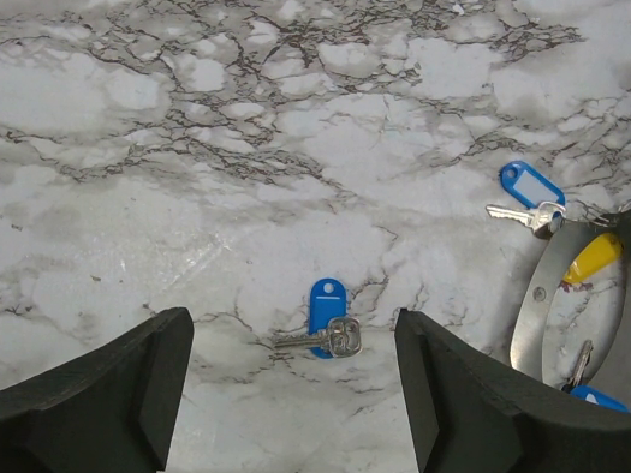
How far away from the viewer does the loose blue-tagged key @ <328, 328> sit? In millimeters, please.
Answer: 284 mm
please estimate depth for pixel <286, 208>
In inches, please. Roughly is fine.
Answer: 12 in
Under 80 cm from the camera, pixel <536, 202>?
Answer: yes
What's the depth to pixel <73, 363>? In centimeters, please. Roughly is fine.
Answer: 9 cm
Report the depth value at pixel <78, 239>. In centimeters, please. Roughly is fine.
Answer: 28 cm
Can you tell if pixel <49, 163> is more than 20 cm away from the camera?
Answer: yes
